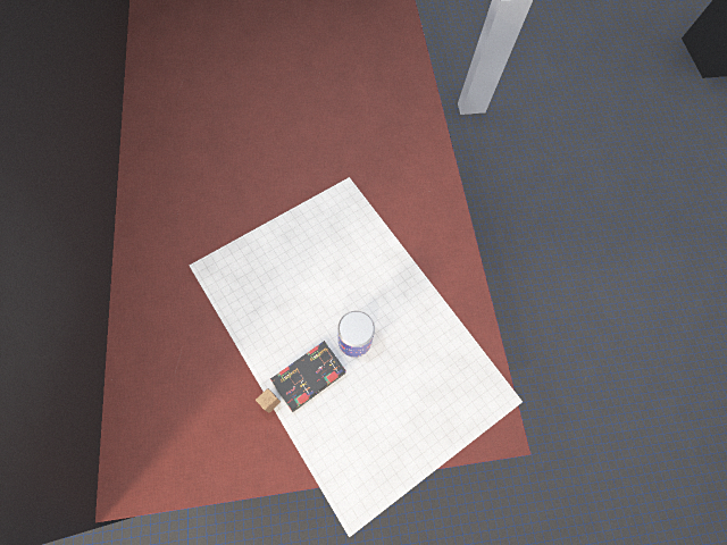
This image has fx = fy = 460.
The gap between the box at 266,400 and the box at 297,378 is 8 millimetres.
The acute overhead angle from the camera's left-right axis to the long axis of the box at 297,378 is 37 degrees.
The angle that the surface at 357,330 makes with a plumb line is 90 degrees.
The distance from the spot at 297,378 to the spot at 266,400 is 78 millimetres.
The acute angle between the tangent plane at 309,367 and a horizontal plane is 0 degrees.
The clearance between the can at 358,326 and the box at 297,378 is 20 millimetres.
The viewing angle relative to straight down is 22 degrees.
